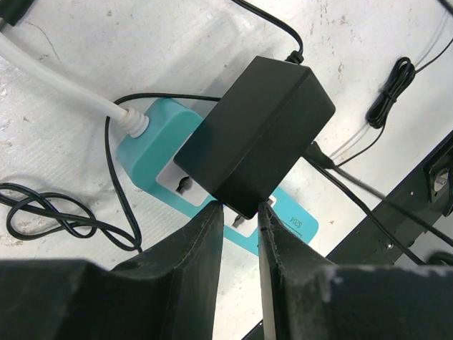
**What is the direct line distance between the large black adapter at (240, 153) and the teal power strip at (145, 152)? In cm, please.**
5.0 cm.

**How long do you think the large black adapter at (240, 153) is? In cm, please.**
7.1 cm.

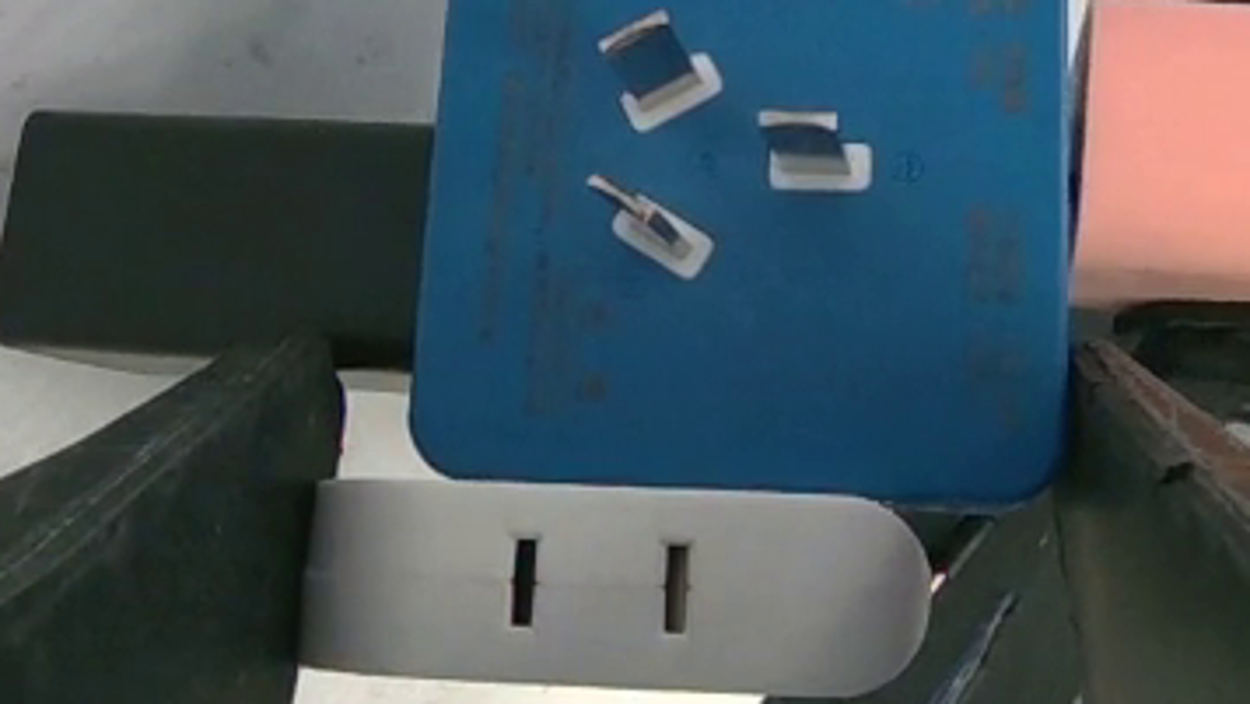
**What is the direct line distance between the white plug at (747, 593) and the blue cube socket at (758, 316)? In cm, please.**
2.6 cm.

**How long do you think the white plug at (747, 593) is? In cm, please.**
5.2 cm.

